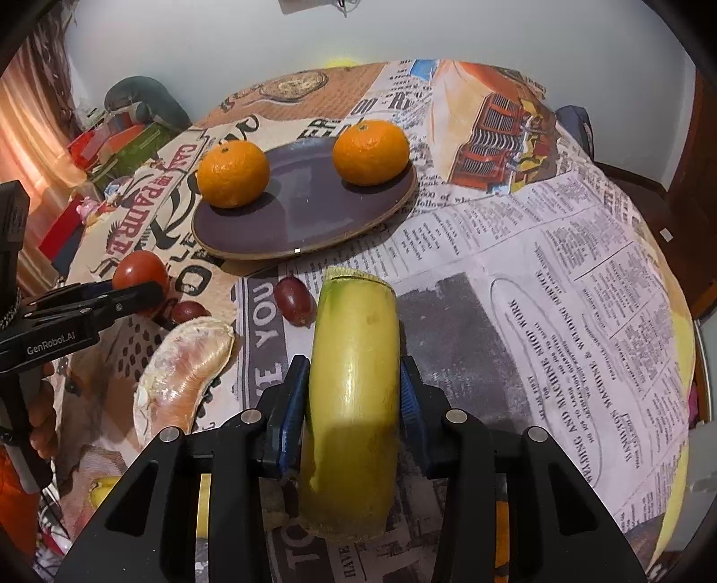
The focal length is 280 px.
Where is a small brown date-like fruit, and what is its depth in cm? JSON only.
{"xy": [295, 300], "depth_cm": 14.8}
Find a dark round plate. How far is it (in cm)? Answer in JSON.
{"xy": [307, 209], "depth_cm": 21.2}
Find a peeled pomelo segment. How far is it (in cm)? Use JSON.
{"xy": [192, 355], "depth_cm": 13.9}
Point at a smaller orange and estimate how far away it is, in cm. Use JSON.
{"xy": [372, 152], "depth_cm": 18.6}
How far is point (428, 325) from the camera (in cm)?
14.3
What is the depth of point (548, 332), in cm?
12.4
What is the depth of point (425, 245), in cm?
16.9
